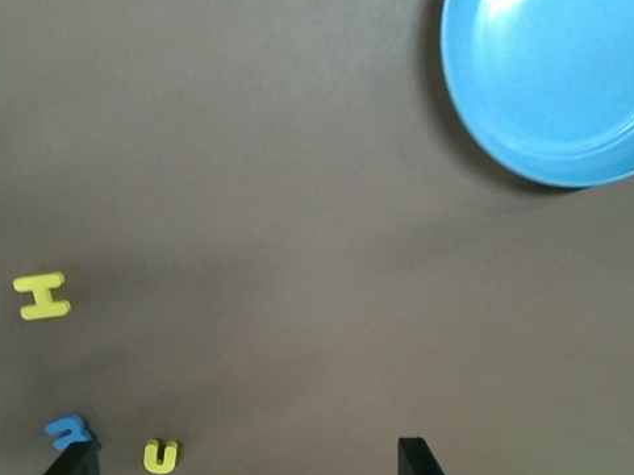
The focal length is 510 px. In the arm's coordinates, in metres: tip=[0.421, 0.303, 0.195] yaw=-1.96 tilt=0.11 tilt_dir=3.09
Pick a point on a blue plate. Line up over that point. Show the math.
Blue plate: at (571, 49)
Going straight down, the gripper lands at: (254, 283)
Error right in the picture ≈ 0.212 m
Error up in the picture ≈ 0.157 m
Picture right, in the arm's axes = (cos(yaw), sin(yaw)) = (cos(-1.96), sin(-1.96)) = (-0.379, -0.925)
Picture up, in the arm's axes = (-sin(yaw), cos(yaw)) = (0.925, -0.379)
Move = error right · picture right + error up · picture up = 0.212 · (-0.379, -0.925) + 0.157 · (0.925, -0.379) = (0.065, -0.256) m
Target = tip + move = (0.421, 0.303) + (0.065, -0.256) = (0.486, 0.047) m
Distance to move = √(0.065² + (-0.256)²) = 0.264 m
Lined up already (within 0.02 m)? 0.264 ≥ 0.02, so no
